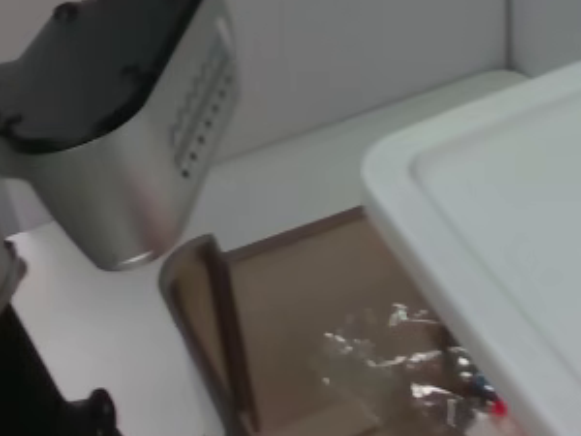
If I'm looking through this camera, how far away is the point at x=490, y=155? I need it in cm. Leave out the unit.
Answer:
38.1
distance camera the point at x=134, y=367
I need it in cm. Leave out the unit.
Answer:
60.1
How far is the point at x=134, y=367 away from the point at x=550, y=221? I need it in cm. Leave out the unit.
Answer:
29.8
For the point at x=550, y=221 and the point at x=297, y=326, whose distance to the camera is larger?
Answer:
point at x=297, y=326
